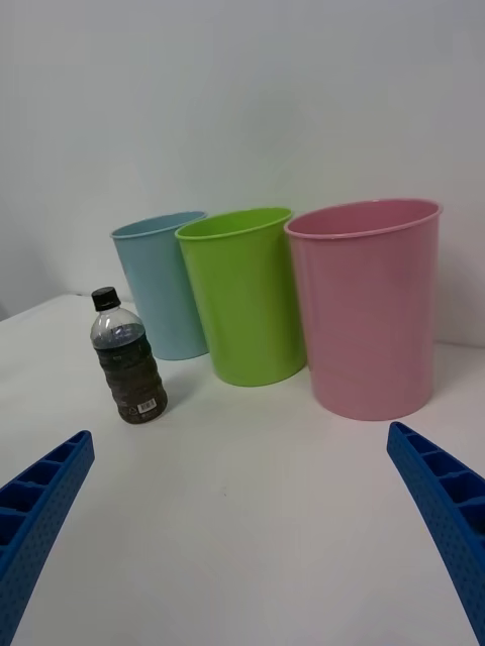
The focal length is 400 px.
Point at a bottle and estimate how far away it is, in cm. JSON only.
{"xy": [128, 359], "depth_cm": 49.5}
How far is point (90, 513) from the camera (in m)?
0.410
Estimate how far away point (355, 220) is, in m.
0.504
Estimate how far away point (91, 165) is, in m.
0.861
